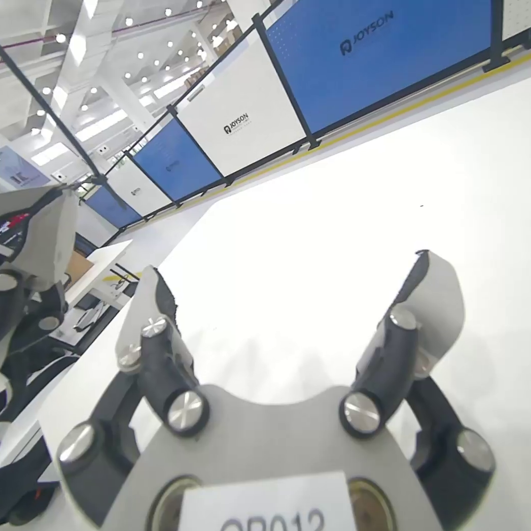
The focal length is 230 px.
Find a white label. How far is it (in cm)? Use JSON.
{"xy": [312, 504], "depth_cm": 4.2}
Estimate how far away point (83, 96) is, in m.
4.510
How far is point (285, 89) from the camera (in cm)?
212.0
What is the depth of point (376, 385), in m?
0.063
